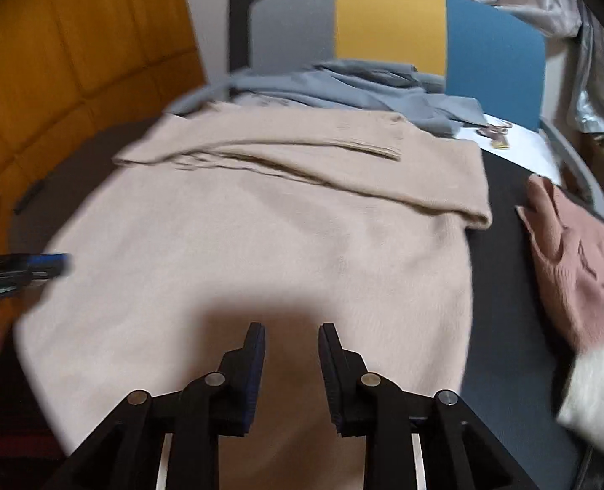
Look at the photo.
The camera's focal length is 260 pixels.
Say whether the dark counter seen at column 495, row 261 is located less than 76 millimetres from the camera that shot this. No
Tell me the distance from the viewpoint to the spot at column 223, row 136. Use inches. Around 9.1 inches
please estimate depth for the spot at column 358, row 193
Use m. Around 0.187 metres
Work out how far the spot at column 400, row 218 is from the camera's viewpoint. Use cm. Around 17.0 centimetres
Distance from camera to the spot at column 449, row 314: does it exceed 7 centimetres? Yes
